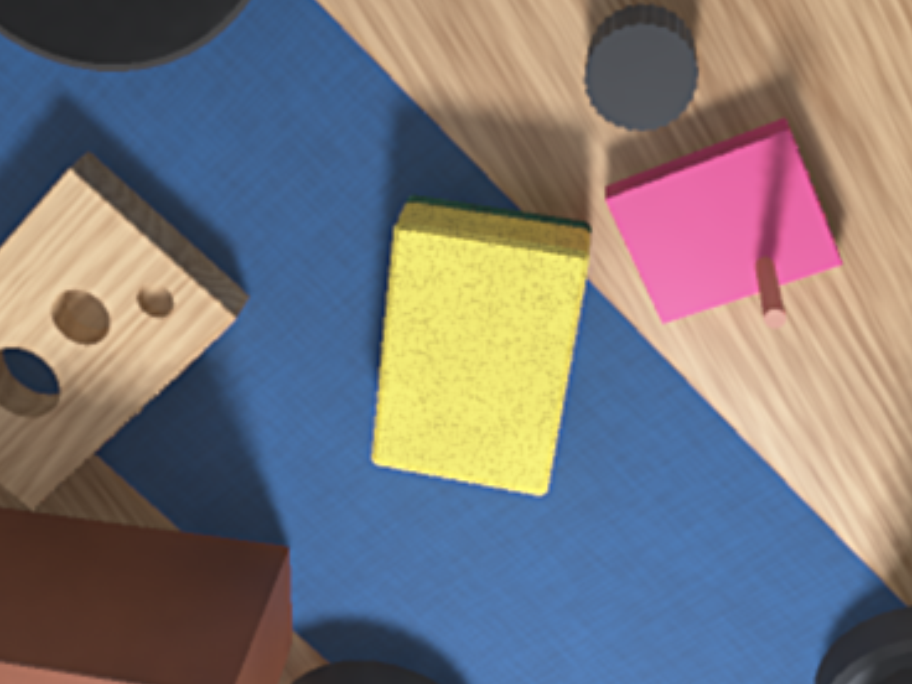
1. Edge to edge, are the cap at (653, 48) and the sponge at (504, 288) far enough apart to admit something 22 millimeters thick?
Yes
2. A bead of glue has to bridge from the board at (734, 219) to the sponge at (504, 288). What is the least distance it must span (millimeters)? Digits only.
10
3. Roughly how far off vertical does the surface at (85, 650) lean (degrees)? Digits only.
0
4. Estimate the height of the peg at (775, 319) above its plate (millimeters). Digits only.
37
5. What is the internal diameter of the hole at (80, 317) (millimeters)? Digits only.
24
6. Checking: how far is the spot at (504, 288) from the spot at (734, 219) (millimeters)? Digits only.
78
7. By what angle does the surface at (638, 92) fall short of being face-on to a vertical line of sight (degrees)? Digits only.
0
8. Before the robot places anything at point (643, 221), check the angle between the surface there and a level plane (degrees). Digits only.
0
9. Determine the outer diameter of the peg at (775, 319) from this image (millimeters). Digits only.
7
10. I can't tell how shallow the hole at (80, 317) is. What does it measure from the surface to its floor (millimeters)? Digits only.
13
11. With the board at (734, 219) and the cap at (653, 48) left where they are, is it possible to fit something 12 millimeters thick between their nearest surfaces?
Yes
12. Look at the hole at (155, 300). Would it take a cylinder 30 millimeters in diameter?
No
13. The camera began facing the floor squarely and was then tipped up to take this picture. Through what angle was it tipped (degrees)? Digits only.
31
